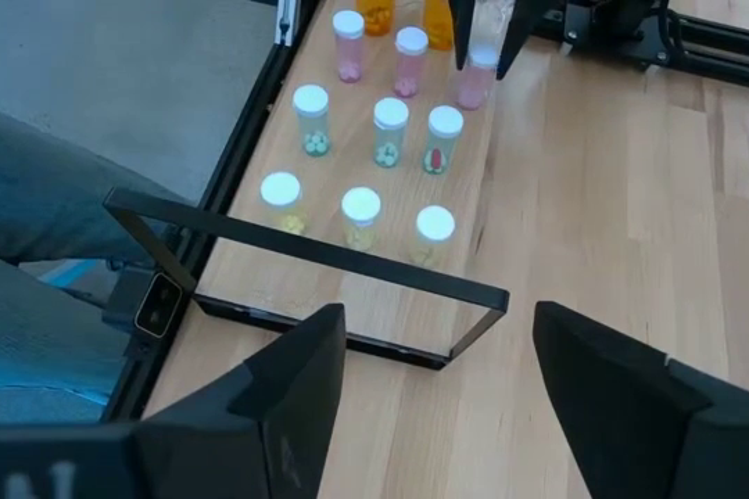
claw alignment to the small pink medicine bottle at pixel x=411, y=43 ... Left: 0 inches / up: 3 inches
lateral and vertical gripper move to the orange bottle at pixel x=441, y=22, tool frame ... Right: 1 inch / up: 4 inches
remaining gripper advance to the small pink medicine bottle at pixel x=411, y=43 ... 13 inches
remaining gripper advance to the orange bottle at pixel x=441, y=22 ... 15 inches
